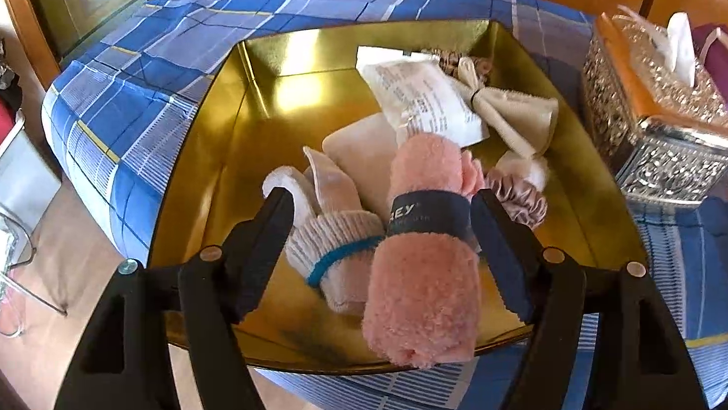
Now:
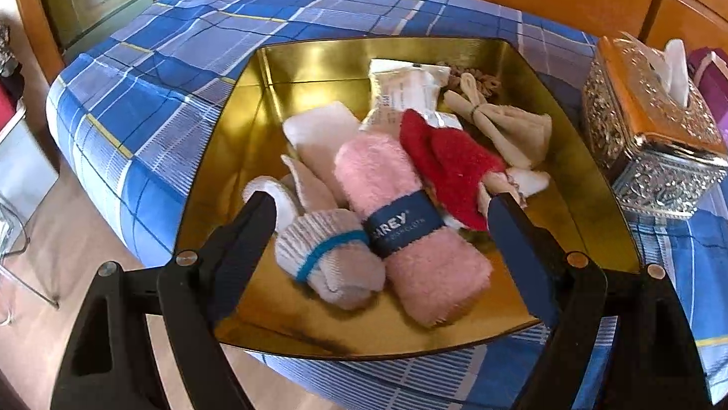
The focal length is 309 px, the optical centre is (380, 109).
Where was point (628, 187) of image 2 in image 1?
[634, 176]
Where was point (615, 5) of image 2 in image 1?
out of view
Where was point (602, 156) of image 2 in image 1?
[604, 143]
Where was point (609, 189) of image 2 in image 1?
[613, 178]
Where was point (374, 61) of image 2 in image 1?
[361, 50]
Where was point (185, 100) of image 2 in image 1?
[169, 101]
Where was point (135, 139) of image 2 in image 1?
[122, 142]
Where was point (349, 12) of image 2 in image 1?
[336, 1]
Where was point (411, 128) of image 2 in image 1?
moved
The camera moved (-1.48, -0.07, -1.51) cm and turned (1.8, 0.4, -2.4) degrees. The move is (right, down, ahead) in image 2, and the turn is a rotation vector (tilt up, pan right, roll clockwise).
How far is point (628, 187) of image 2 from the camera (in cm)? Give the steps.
Match in image 1: (634, 176)
Lens distortion: too large to triangulate
Depth by eye: about 17.1 cm
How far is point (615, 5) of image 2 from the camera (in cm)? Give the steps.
Match in image 1: out of view, so can't triangulate
Depth by eye: about 43.9 cm
